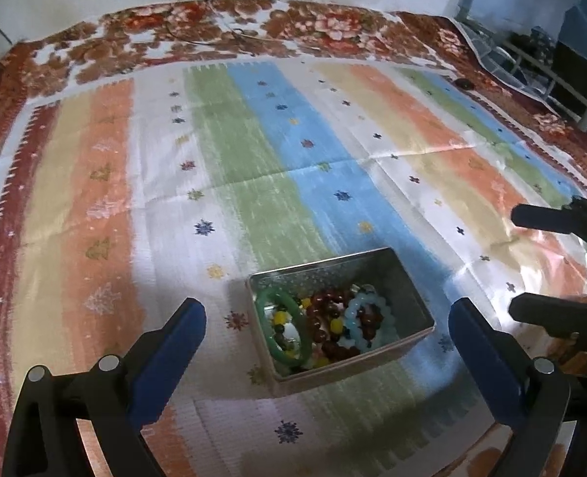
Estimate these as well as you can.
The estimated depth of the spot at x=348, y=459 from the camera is 21.2 cm.
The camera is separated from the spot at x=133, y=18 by 69.8 cm.
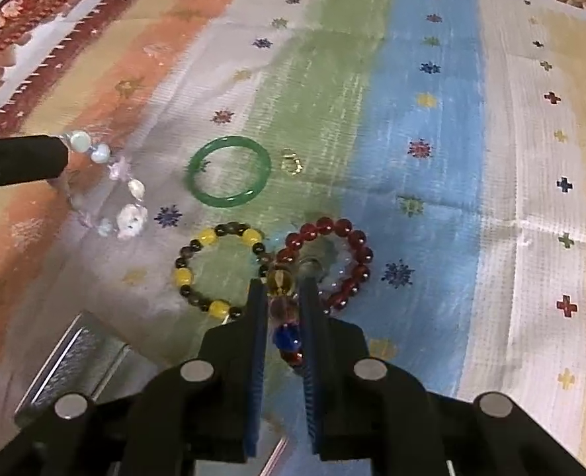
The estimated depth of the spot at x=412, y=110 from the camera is 36.0 cm.
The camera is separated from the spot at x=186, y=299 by 29.5 cm.
